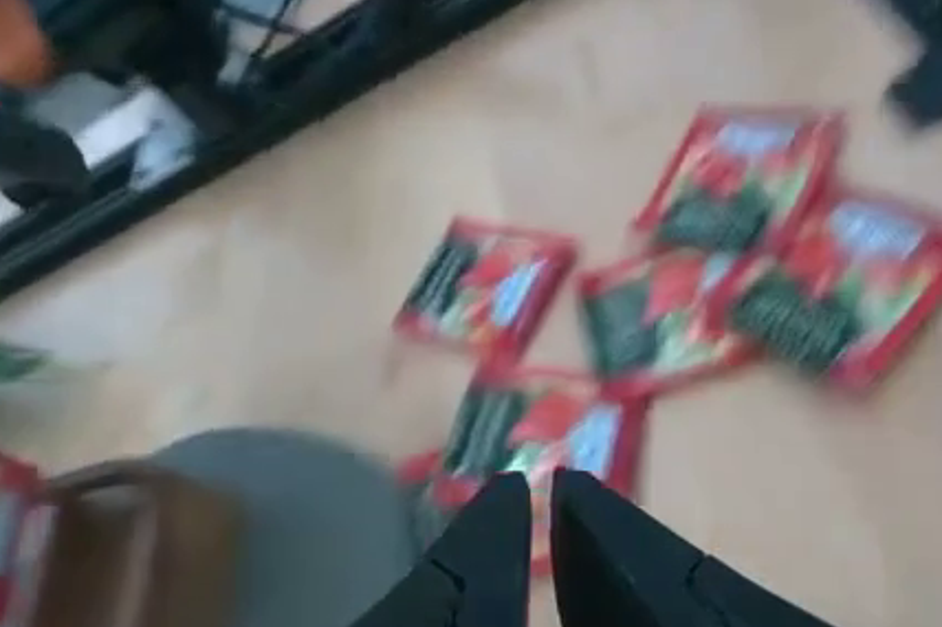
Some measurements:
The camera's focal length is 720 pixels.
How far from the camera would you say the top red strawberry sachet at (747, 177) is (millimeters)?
295 mm.
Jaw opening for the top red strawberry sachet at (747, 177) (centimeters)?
6.8 cm.
